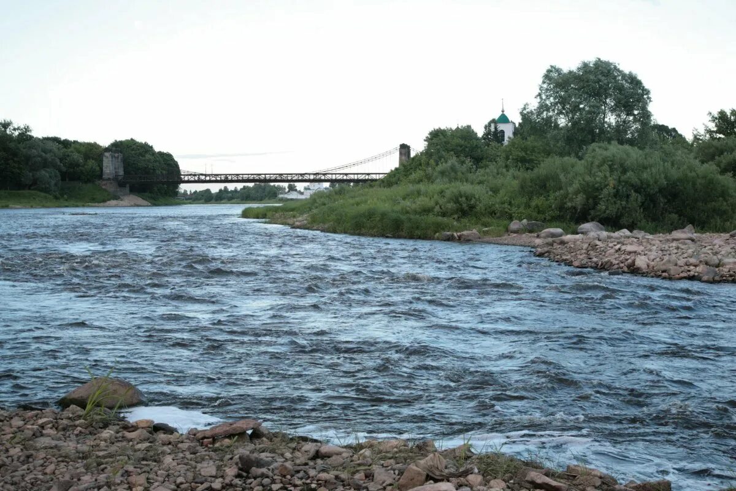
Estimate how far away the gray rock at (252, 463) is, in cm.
491.4
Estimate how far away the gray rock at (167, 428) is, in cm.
607.4
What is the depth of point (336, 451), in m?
5.352
